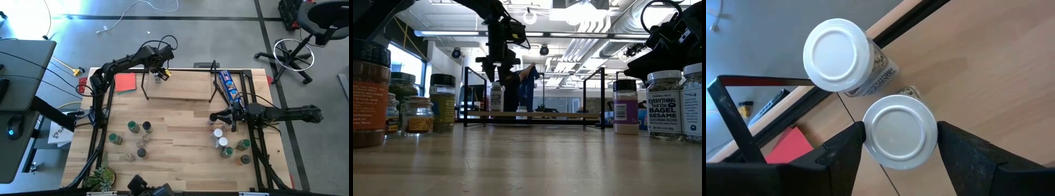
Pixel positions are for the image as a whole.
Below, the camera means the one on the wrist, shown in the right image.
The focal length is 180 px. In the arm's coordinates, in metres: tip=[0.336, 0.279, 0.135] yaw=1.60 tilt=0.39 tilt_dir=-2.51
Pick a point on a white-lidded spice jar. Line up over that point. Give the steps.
White-lidded spice jar: at (900, 129)
Where the gripper would land: (898, 129)
Offset right in the image ≈ 0.003 m
Offset up in the image ≈ 0.002 m
Image right, in the arm's axes = (cos(yaw), sin(yaw)) = (cos(1.60), sin(1.60)) = (-0.029, 1.000)
Image up, in the arm's axes = (-sin(yaw), cos(yaw)) = (-1.000, -0.029)
Move = offset right × image right + offset up × image up = 0.003 × (-0.029, 1.000) + 0.002 × (-1.000, -0.029) = (-0.002, 0.003) m
New position = tip + move = (0.336, 0.279) + (-0.002, 0.003) = (0.334, 0.282) m
Distance to move = √((-0.002)² + 0.003²) = 0.004 m
Lined up already (within 0.02 m)? 0.004 < 0.02, so yes
